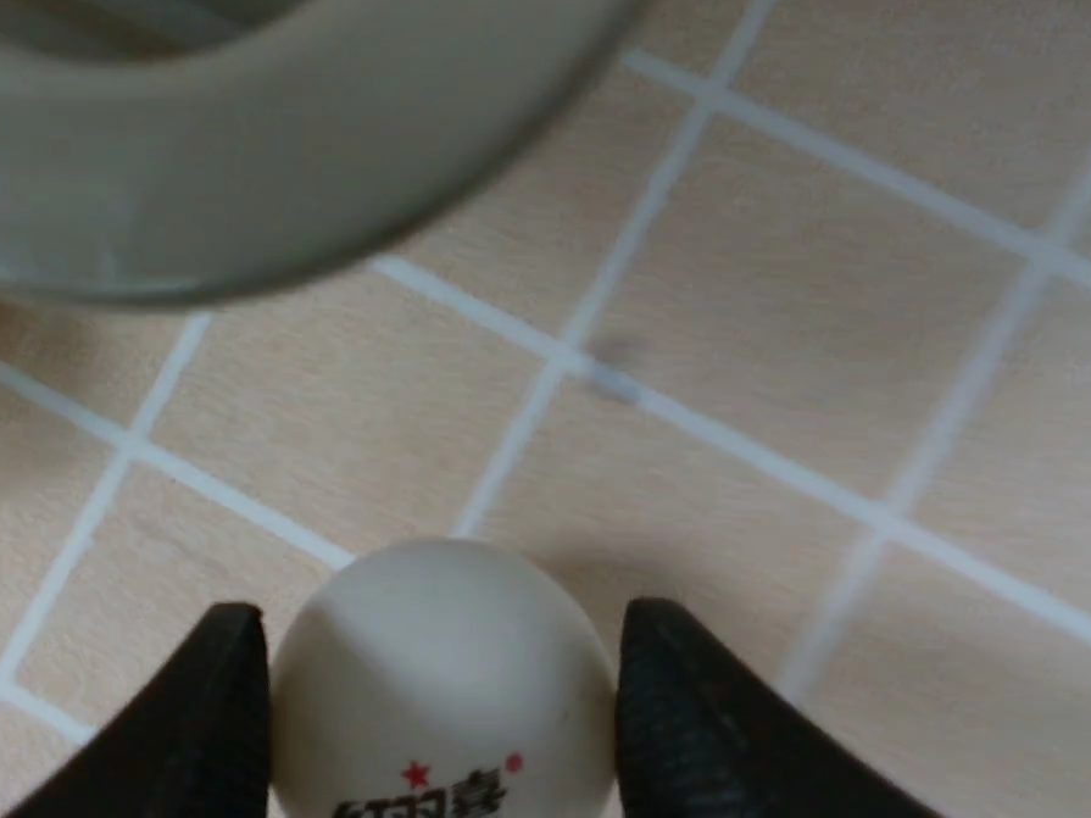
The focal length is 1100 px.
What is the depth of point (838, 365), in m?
0.147
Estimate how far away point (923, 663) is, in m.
0.145
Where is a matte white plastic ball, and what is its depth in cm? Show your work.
Position in the image: (443, 669)
Edge pixels: (273, 679), (613, 679)
Size in the image = 613 - 273 = 340 px
Real size ~ 3.5 cm
Distance = focal length * real size / size in the image = 1100 * 3.5 / 340 = 11.3 cm
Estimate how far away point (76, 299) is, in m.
0.067
